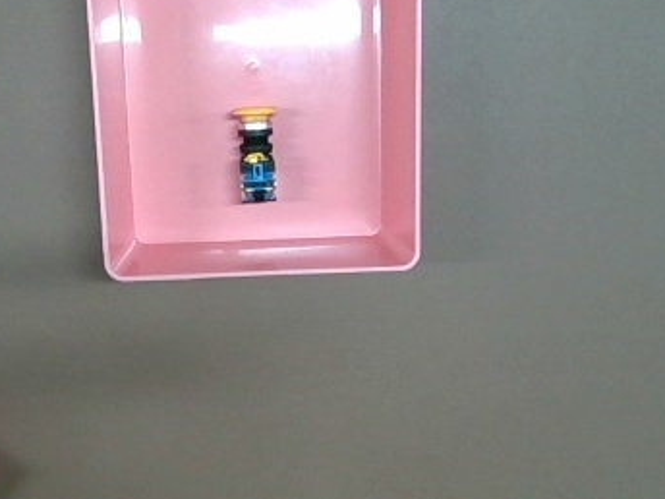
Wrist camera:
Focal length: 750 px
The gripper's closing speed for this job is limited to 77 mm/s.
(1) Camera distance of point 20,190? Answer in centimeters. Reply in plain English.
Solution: It's 62.5 cm away.
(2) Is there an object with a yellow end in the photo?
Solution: Yes, there is
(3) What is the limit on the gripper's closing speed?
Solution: 77 mm/s
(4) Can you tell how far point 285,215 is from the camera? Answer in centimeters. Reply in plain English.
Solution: 66.2 cm.
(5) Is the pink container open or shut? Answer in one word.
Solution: Open
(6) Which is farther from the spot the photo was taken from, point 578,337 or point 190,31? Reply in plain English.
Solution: The farther one is point 578,337.
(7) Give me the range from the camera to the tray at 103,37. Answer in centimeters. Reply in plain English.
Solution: About 56.3 cm from the camera.
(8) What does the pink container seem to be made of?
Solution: Smooth plastic
